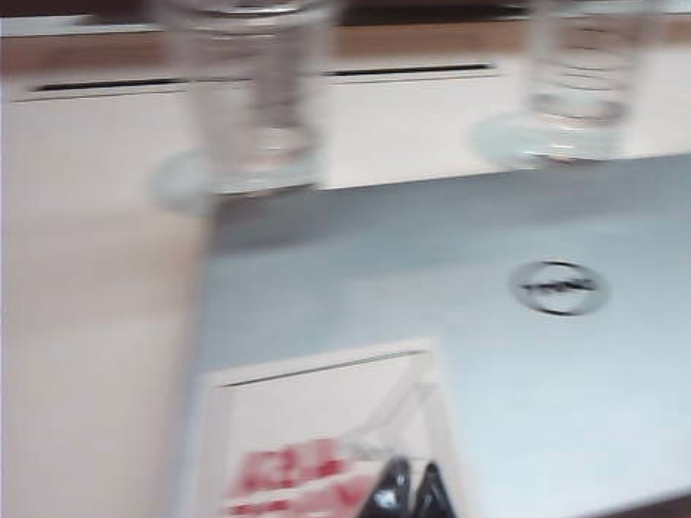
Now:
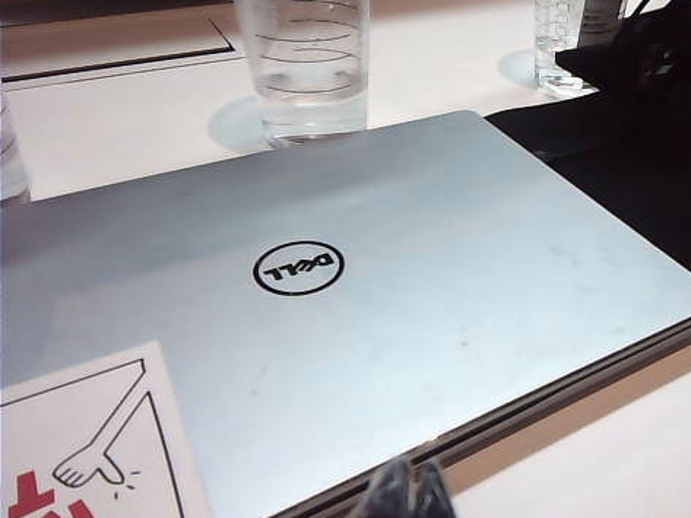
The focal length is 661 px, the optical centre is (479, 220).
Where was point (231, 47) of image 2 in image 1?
[493, 64]
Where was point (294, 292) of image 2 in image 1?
[555, 311]
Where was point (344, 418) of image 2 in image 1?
[607, 452]
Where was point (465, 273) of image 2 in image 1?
out of view
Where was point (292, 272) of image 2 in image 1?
[554, 290]
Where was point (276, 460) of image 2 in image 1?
[543, 479]
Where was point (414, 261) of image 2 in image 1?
[675, 304]
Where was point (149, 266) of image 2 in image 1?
[426, 263]
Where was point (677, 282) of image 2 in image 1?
out of view
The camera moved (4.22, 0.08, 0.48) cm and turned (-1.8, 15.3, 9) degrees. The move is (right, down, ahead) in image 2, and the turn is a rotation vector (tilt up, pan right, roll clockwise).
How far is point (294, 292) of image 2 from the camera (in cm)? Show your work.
In image 1: (555, 311)
Lens distortion: small
Without the rotation = (555, 311) rotated by (1.8, -15.3, -9) degrees = (390, 291)
Disparity in x = 390 - 294 = 96 px
Pixels from centre = 390 - 479 = -89 px
Depth = (focal length · move right - pixels from centre · move ahead) / disparity = (661 · 4.22 - (-89) · 0.48) / 96 = (2789.42 - (-42.72)) / 96 = 2832.14 / 96 = 29.5 cm
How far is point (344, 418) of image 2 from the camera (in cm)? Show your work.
In image 1: (607, 452)
Lens distortion: small
Without the rotation = (607, 452) rotated by (1.8, -15.3, -9) degrees = (461, 416)
Disparity in x = 461 - 344 = 117 px
Pixels from centre = 461 - 479 = -18 px
Depth = (focal length · move right - pixels from centre · move ahead) / disparity = (661 · 4.22 - (-18) · 0.48) / 117 = (2789.42 - (-8.64)) / 117 = 2798.06 / 117 = 23.9 cm
